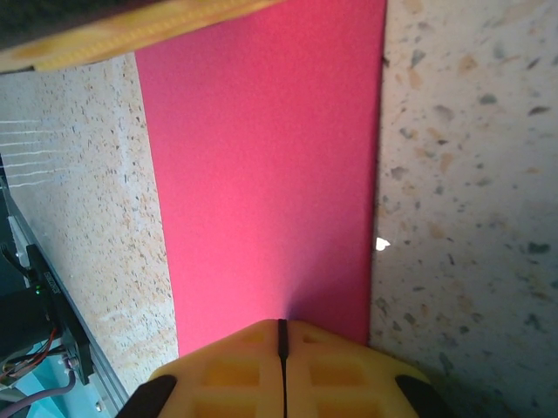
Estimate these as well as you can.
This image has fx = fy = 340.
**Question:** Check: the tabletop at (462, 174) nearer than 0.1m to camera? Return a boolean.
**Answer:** True

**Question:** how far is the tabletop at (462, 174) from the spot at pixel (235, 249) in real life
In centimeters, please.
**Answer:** Roughly 6.6cm

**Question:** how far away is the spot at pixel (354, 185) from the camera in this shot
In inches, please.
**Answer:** Roughly 2.6in

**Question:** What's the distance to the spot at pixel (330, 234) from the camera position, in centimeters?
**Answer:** Roughly 7.4cm

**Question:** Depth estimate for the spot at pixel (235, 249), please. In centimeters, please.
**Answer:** Roughly 10.1cm

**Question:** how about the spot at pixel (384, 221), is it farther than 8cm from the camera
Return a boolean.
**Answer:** False

